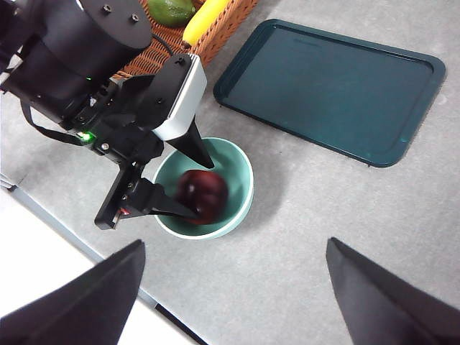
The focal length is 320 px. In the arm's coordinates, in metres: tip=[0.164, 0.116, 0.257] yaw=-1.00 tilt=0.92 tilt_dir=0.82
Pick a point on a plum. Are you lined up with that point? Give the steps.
Plum: pixel (203, 195)
Going straight down, the gripper lands at: (308, 315)
Gap right in the image ~ -0.090 m
Gap up in the image ~ 0.112 m
Image right, in the arm's axes = (cos(yaw), sin(yaw)) = (cos(-1.00), sin(-1.00)) = (0.540, -0.841)
Image up, in the arm's axes = (-sin(yaw), cos(yaw)) = (0.841, 0.540)
Move = gap right * image right + gap up * image up = -0.090 * (0.540, -0.841) + 0.112 * (0.841, 0.540) = (0.046, 0.136) m
Target = tip + move = (0.164, 0.116) + (0.046, 0.136) = (0.210, 0.252) m
Length of the move = sqrt(0.046**2 + 0.136**2) = 0.144 m
Lined up (within 0.02 m)? 0.144 >= 0.02, so no
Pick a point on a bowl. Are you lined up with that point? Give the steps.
Bowl: pixel (241, 173)
Going straight down, the gripper lands at: (308, 315)
Gap right in the image ~ -0.054 m
Gap up in the image ~ 0.144 m
Image right, in the arm's axes = (cos(yaw), sin(yaw)) = (cos(-1.00), sin(-1.00)) = (0.540, -0.841)
Image up, in the arm's axes = (-sin(yaw), cos(yaw)) = (0.841, 0.540)
Move = gap right * image right + gap up * image up = -0.054 * (0.540, -0.841) + 0.144 * (0.841, 0.540) = (0.092, 0.123) m
Target = tip + move = (0.164, 0.116) + (0.092, 0.123) = (0.256, 0.239) m
Length of the move = sqrt(0.092**2 + 0.123**2) = 0.154 m
Lined up (within 0.02 m)? 0.154 >= 0.02, so no
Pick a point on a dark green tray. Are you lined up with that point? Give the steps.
Dark green tray: pixel (330, 87)
Going straight down, the gripper lands at: (308, 315)
Gap right in the image ~ 0.059 m
Gap up in the image ~ 0.268 m
Image right, in the arm's axes = (cos(yaw), sin(yaw)) = (cos(-1.00), sin(-1.00)) = (0.540, -0.841)
Image up, in the arm's axes = (-sin(yaw), cos(yaw)) = (0.841, 0.540)
Move = gap right * image right + gap up * image up = 0.059 * (0.540, -0.841) + 0.268 * (0.841, 0.540) = (0.257, 0.095) m
Target = tip + move = (0.164, 0.116) + (0.257, 0.095) = (0.421, 0.211) m
Length of the move = sqrt(0.257**2 + 0.095**2) = 0.274 m
Lined up (within 0.02 m)? 0.274 >= 0.02, so no
